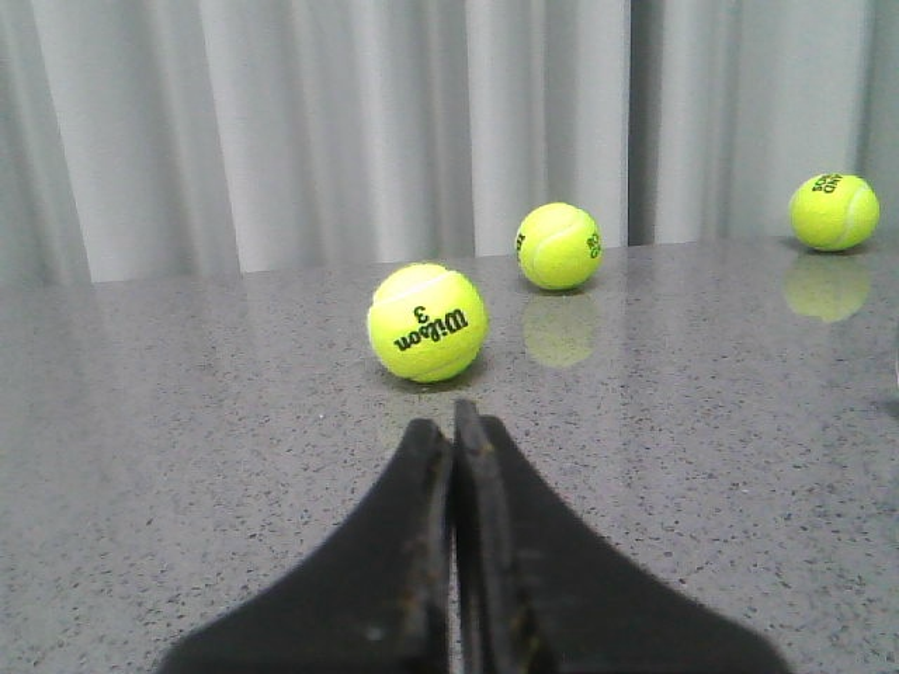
From the image, the width of the tennis ball at x=429, y=322 is estimated at 0.064 m.
The depth at the tennis ball at x=429, y=322 is 0.365 m.
